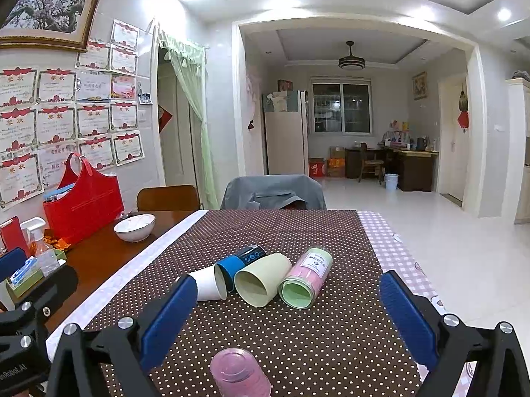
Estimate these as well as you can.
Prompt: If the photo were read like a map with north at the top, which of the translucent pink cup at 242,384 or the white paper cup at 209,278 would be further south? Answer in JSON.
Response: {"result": "the translucent pink cup"}

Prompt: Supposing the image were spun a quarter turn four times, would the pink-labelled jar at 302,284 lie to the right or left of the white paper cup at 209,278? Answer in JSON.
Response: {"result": "right"}

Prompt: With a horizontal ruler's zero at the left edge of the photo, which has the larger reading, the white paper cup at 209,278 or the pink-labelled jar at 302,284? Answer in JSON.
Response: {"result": "the pink-labelled jar"}

